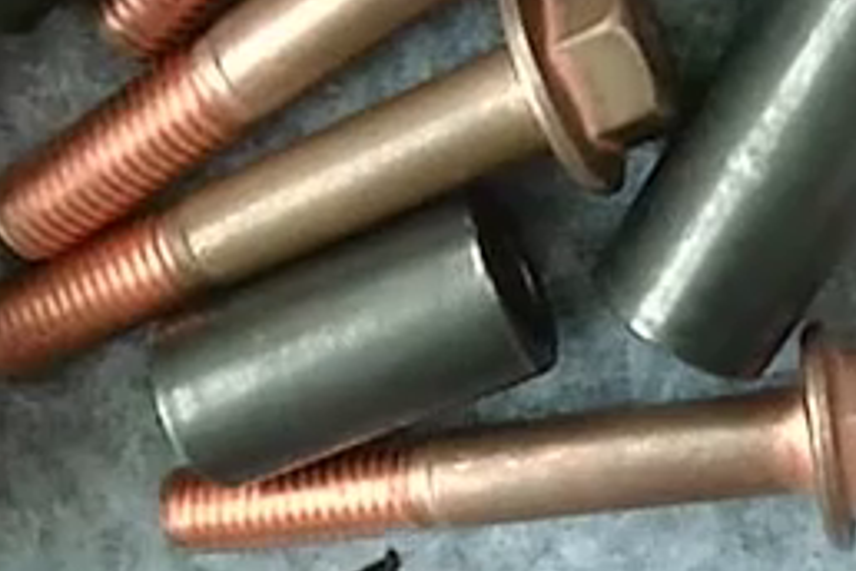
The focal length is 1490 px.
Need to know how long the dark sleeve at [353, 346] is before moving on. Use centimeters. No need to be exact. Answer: Best guess, 4 cm.
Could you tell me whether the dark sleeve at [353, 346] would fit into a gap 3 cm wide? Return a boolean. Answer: True
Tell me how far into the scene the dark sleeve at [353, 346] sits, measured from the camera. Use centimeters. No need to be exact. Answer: Somewhere near 13 cm.
